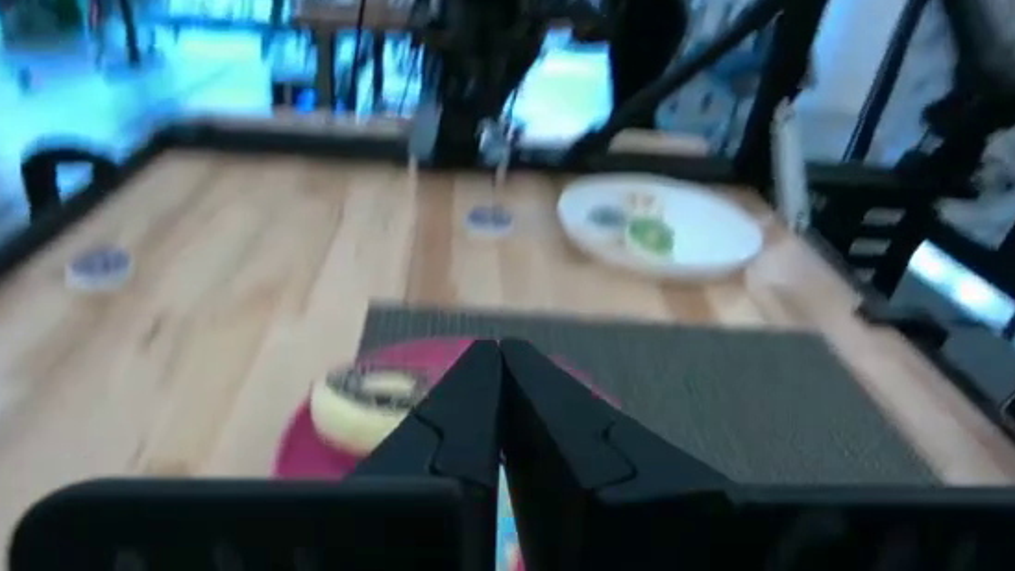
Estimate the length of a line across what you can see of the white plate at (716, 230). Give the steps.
True size ~ 19.4 cm
Edges: (558, 201), (759, 251)
Size in the image = sqrt((759 - 558)**2 + (251 - 201)**2) = 207 px
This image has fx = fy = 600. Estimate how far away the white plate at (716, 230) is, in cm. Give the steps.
Distance from the camera = focal length * true size / size in the image = 600 * 19.4 / 207 = 56.2 cm
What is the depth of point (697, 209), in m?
0.634
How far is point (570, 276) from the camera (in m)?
0.531
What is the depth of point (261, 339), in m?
0.429
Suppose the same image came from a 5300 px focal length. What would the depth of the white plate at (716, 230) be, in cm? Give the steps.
Distance from the camera = focal length * true size / size in the image = 5300 * 19.4 / 207 = 496.7 cm
